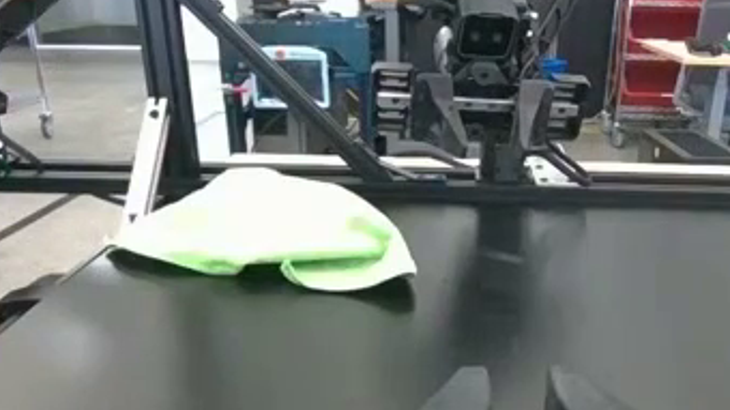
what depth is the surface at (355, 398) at 41.0 centimeters
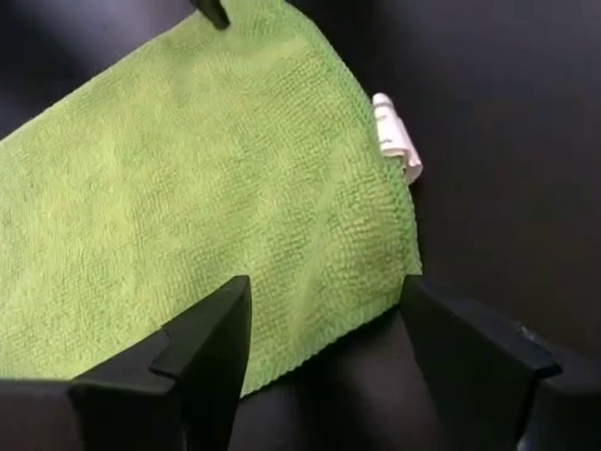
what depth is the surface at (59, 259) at 15.8 centimeters
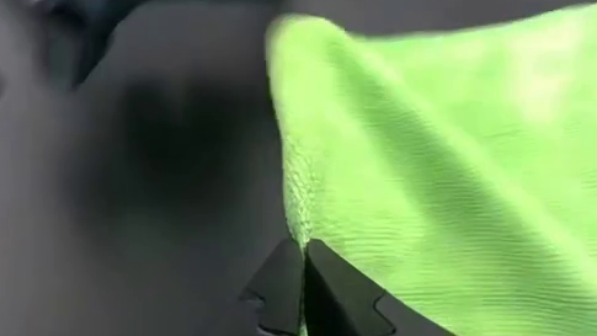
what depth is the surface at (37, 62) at 24.5 centimeters
